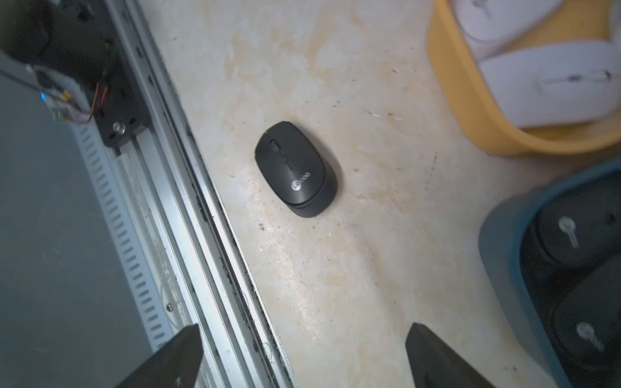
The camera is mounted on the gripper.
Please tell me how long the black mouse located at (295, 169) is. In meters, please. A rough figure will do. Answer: ~0.09 m
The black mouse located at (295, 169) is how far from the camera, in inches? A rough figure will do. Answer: ~8 in
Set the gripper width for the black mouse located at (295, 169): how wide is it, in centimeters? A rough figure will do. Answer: ~6 cm
